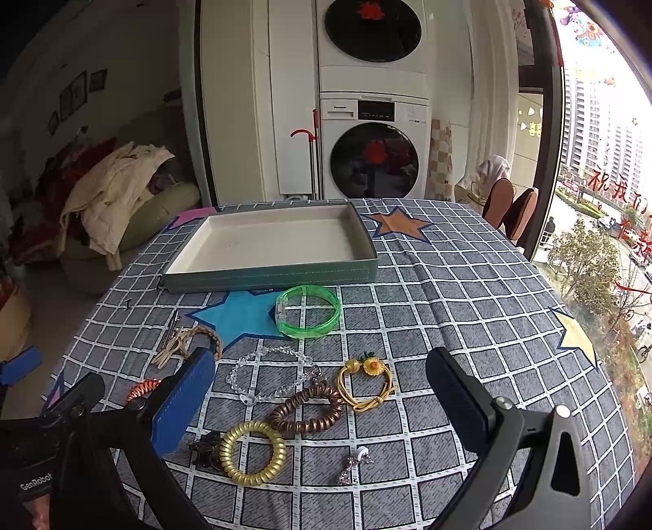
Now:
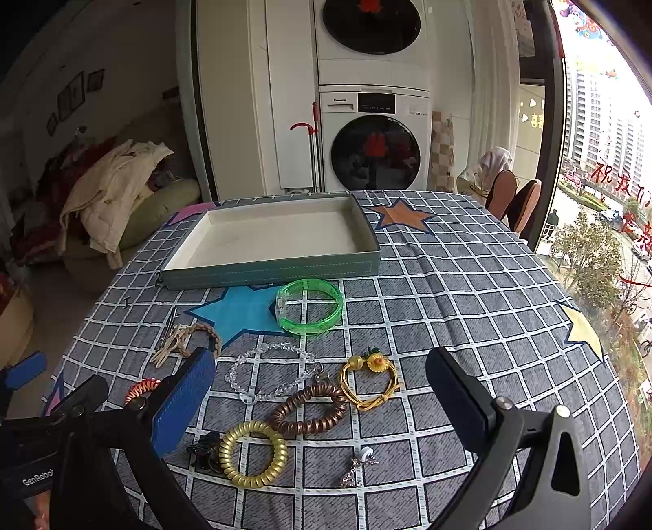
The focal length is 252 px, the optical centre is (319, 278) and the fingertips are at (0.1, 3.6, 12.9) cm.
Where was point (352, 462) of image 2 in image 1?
[348, 461]
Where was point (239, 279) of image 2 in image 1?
[240, 284]
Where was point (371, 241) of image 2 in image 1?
[369, 249]
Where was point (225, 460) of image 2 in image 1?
[225, 458]
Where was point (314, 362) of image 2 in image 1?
[312, 365]
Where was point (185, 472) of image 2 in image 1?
[186, 470]
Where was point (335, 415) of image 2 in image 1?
[333, 416]
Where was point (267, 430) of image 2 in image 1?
[266, 429]
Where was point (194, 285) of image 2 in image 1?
[195, 289]
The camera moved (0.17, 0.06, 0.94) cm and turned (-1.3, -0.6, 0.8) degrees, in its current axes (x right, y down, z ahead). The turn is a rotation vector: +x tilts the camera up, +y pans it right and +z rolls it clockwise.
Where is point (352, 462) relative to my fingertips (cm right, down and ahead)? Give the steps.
Match in image 1: (348, 461)
Lens distortion: significant, but it mostly cancels in the depth
With the camera's turn undone = (348, 461) rotated by (1.3, 0.6, -0.8) degrees = (353, 452)
Disparity in y = 452 − 462 = -10 px
Pixels from centre = 452 − 278 = 174 px
Depth = (focal length × move down − pixels from centre × move ahead) / disparity = (252 × 0.06 − 174 × 0.94) / (-10) = (15.12 − 163.56) / (-10) = -148.44 / (-10) = 14.8 cm
Right of the camera ≈ 2.5 cm
Down from the camera ≈ 13.6 cm
Offset = (right, down, depth) − fingertips = (2.5, 13.6, 14.8) − (0.1, 3.6, 12.9) = (2.4, 10.0, 1.9) cm
Between the fingers? no
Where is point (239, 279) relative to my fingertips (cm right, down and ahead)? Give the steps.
Match in image 1: (240, 284)
Lens distortion: small
With the camera's turn undone = (240, 284) rotated by (1.3, 0.6, -0.8) degrees = (243, 279)
Disparity in x = 243 − 239 = 4 px, too small to triangulate
Estimated depth ≈ 30.4 cm
Right of the camera ≈ -9.9 cm
Down from the camera ≈ 0.1 cm
Offset = (right, down, depth) − fingertips = (-9.9, 0.1, 30.4) − (0.1, 3.6, 12.9) = (-10.0, -3.5, 17.5) cm
Between the fingers? no
